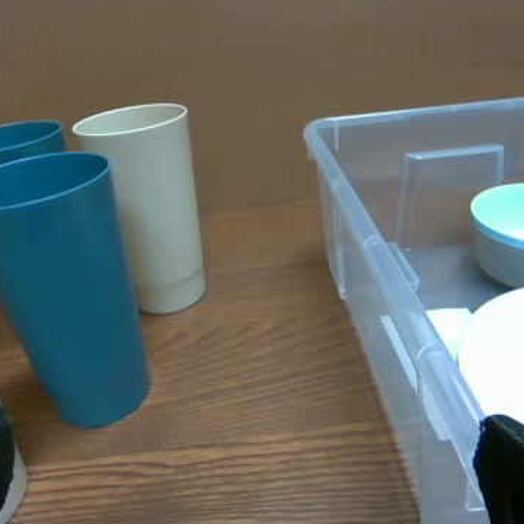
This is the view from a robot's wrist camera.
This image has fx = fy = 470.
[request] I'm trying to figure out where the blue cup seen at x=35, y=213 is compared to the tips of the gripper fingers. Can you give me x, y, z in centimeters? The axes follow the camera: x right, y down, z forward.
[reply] (-10.4, -5.9, 13.7)
